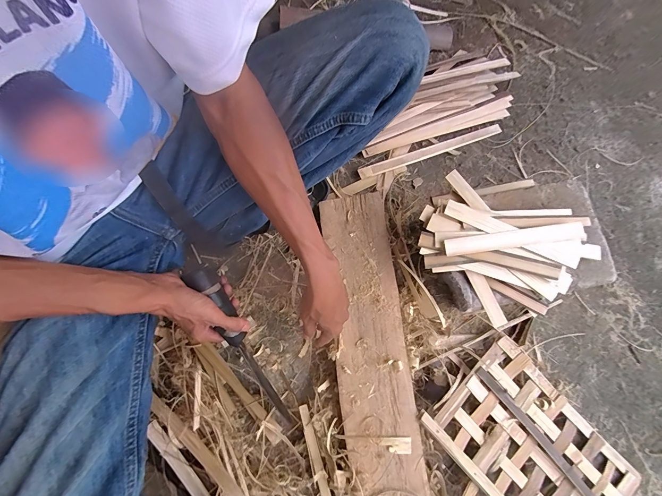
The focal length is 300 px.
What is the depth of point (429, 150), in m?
0.670
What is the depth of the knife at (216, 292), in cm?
47.0
